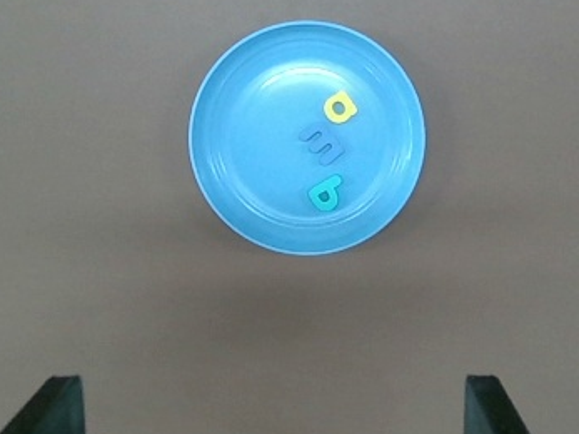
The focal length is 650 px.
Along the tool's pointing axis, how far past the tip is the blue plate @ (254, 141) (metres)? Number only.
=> 0.398
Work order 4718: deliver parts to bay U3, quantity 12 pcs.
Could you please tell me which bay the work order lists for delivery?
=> Bay U3
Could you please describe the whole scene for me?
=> A round blue plate sits on a plain grey-brown surface, seen from above. Three small letter-shaped pieces, one yellow, one blue and one teal, lie on the plate. Two dark gripper fingertips show at the bottom corners of the view.
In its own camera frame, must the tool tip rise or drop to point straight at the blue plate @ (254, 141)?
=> up
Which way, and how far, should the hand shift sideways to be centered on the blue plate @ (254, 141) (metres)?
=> 0.044 left
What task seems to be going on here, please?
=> Possibly picking or placing letter pieces
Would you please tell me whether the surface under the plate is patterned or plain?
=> The surface is a plain grey-brown with no clear pattern.
